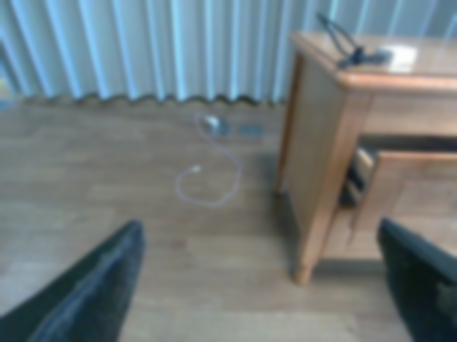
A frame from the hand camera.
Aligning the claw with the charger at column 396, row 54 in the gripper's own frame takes 9.2 inches to the right and 0.7 inches up.
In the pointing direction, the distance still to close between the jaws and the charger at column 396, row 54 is 14.2 inches.
